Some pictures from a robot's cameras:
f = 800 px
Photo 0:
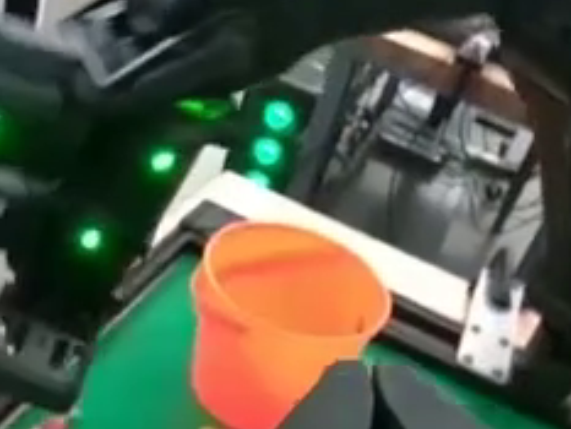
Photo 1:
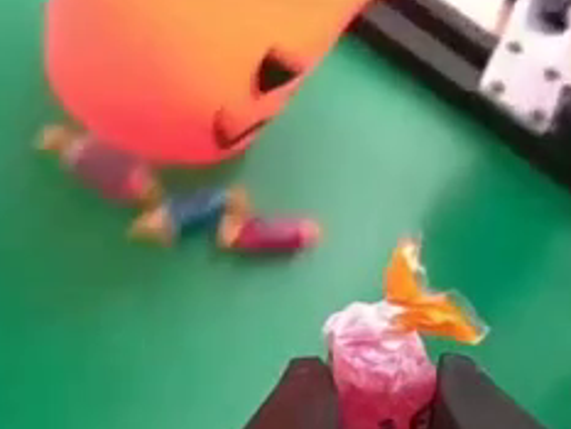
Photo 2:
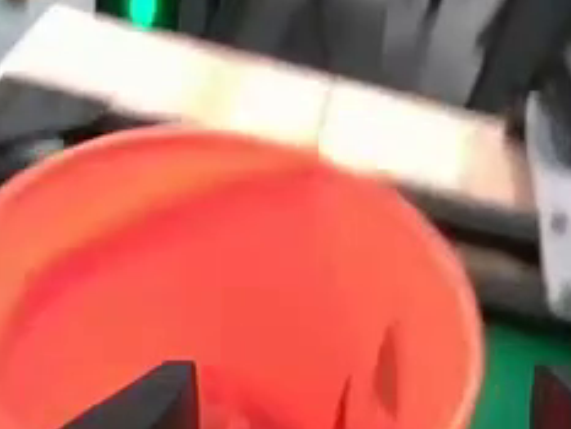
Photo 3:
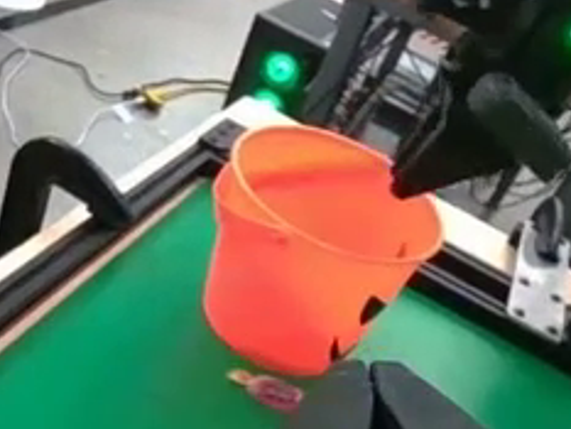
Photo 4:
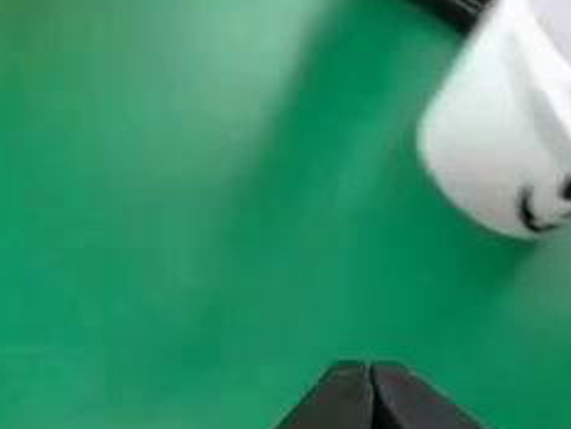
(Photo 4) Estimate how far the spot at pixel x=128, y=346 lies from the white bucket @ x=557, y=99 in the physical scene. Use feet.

approx. 0.8 ft

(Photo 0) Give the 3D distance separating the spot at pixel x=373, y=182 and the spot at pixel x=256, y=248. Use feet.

approx. 7.0 ft

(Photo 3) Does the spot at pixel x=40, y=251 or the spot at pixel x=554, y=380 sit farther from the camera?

the spot at pixel x=554, y=380

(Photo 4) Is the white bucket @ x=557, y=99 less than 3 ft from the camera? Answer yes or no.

yes

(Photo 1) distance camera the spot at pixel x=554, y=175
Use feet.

approx. 1.6 ft

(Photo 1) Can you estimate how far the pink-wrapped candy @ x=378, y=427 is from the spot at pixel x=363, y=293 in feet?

approx. 0.9 ft

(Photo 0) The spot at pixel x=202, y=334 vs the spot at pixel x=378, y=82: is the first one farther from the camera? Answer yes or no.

no

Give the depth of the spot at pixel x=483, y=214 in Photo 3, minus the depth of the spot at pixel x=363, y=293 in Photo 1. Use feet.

7.3 ft

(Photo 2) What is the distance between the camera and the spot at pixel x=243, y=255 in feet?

approx. 1.0 ft

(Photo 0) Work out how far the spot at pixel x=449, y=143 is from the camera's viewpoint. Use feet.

approx. 9.5 ft

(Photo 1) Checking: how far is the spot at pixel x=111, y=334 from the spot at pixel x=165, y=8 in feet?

approx. 0.4 ft

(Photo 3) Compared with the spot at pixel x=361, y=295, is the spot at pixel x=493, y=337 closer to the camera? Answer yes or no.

no

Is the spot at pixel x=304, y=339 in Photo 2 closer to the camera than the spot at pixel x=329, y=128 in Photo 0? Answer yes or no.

yes

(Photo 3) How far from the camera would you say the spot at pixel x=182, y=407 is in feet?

approx. 1.5 ft

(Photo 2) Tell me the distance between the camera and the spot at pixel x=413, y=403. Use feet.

approx. 0.8 ft

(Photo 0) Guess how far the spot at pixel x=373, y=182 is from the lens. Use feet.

approx. 9.0 ft

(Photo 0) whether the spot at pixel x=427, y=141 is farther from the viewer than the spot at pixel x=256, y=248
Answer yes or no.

yes

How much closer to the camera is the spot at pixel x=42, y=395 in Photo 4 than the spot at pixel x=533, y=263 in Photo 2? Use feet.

0.3 ft

